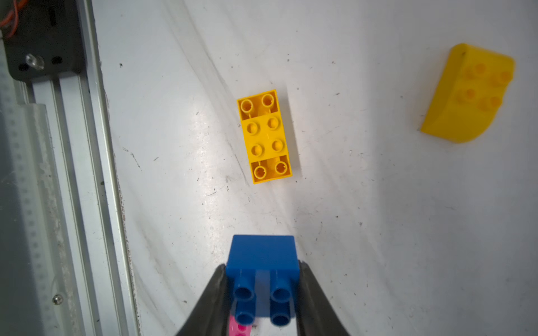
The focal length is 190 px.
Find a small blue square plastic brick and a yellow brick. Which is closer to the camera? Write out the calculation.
Small blue square plastic brick: at (262, 266), depth ≈ 7.7 cm
Yellow brick: at (258, 107), depth ≈ 15.1 cm
Compare the depths: 7.7 < 15.1
Closer to the camera: small blue square plastic brick
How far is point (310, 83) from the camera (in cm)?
15.8
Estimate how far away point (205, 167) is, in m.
0.170
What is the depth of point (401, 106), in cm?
15.3
